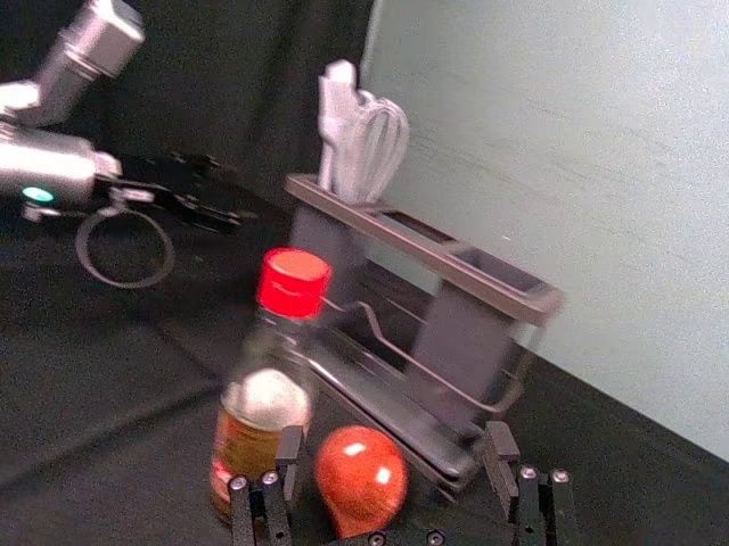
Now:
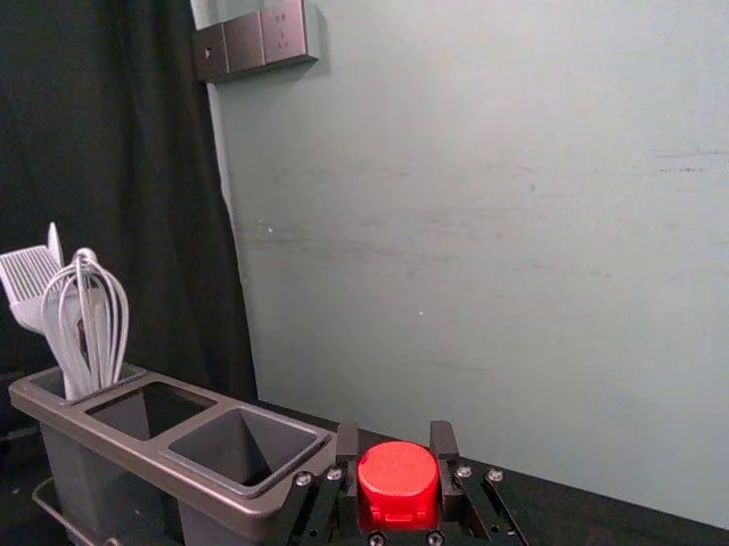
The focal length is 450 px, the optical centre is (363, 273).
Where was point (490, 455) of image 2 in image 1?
hidden
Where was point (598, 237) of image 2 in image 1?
[699, 228]
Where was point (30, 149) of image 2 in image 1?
out of view
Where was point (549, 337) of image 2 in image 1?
[612, 295]
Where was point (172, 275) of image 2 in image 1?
[294, 128]
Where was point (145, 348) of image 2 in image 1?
[250, 184]
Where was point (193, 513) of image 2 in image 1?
[447, 302]
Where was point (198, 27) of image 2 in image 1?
out of view
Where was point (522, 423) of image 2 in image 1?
[553, 356]
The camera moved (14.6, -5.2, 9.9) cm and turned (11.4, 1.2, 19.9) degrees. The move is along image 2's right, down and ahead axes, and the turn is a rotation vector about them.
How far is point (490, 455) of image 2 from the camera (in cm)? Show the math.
Same point in image 1: hidden, so can't triangulate
Depth ≈ 75.2 cm
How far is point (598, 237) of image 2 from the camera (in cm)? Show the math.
Same point in image 1: (699, 228)
Lens distortion: small
Without the rotation = (699, 228) rotated by (-11.4, -1.2, -19.9) degrees = (658, 210)
Shift in x = 658 - 598 = 60 px
Pixels from centre = 658 - 363 = 295 px
Depth = (focal length · move right - pixels from centre · move ahead) / shift = (450 · 14.6 - 295 · 9.9) / 60 = (6570 - 2920.5) / 60 = 3649.5 / 60 = 60.8 cm
